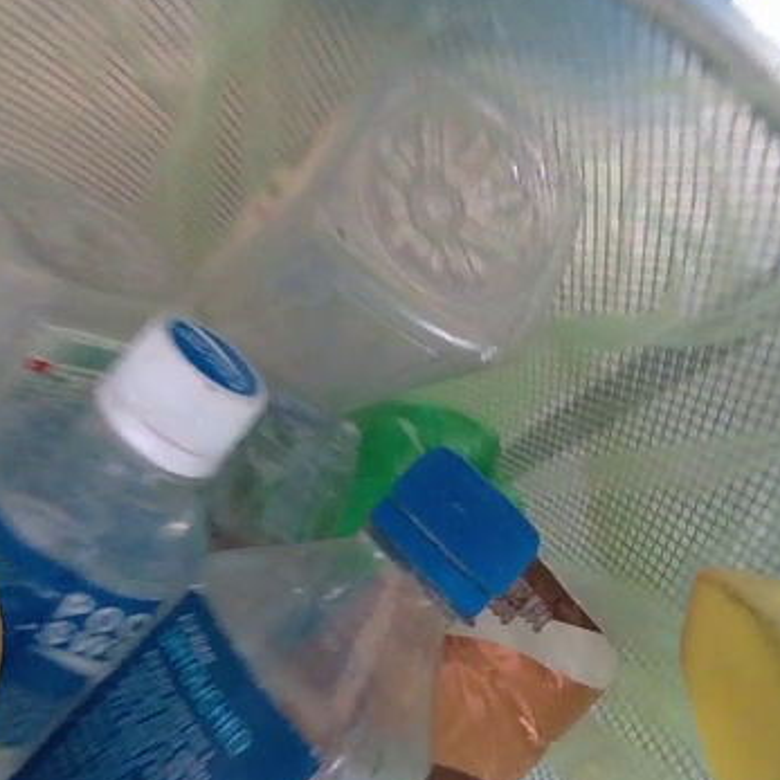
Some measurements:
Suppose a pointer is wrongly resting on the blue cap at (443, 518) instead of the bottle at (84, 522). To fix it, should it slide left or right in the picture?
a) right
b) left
b) left
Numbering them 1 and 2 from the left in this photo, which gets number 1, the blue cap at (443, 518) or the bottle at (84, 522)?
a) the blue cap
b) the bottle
b) the bottle
